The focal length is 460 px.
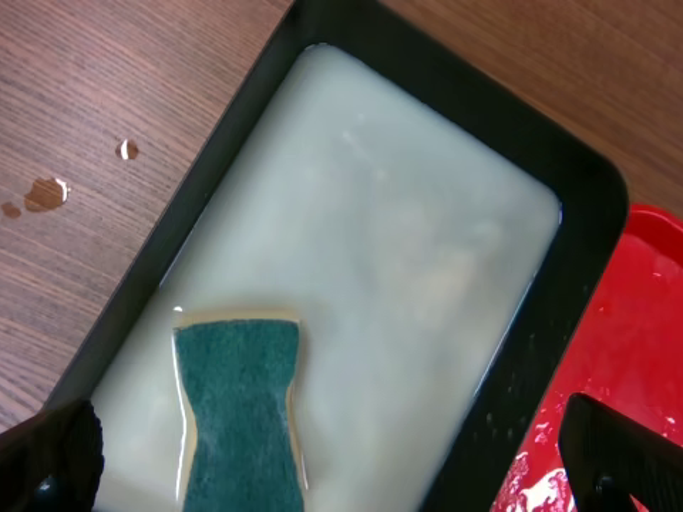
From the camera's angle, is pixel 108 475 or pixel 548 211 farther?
pixel 548 211

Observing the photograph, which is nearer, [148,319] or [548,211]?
[148,319]

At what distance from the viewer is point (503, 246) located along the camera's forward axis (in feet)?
0.83

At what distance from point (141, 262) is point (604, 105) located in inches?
10.62

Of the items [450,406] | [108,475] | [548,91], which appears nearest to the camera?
[108,475]

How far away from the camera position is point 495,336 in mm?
251

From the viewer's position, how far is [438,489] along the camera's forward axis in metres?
0.23

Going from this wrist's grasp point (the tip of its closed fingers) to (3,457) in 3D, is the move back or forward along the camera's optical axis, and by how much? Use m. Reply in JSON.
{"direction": "back", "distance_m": 0.027}

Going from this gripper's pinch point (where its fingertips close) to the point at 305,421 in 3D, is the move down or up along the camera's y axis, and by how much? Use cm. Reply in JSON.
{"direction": "down", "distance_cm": 4.8}

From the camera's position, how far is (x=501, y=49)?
0.26m

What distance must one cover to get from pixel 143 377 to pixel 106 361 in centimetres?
1.9

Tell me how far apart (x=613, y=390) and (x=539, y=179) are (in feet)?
0.42

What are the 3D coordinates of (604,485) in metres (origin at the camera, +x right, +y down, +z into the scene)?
(0.047, 0.041, 0.082)

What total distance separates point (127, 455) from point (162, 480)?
2.0cm

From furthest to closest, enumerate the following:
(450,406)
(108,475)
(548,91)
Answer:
(548,91) > (450,406) > (108,475)

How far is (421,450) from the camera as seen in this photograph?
9.43 inches

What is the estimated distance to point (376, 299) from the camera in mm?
239

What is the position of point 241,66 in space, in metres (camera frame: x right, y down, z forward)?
(-0.051, -0.096, 0.233)

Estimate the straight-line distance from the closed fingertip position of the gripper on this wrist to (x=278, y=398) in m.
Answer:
0.11

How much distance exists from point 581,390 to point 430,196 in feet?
0.46

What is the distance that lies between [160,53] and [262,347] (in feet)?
0.50

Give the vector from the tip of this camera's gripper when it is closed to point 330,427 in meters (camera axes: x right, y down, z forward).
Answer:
(-0.002, 0.052, 0.136)

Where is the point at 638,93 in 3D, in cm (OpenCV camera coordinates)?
(17.9, -9.9, 28.1)

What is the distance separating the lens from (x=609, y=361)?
0.27 metres

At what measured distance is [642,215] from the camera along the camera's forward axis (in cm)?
25.8

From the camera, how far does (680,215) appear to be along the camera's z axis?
283 mm

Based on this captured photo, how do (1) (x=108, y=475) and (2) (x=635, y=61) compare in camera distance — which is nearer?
(1) (x=108, y=475)
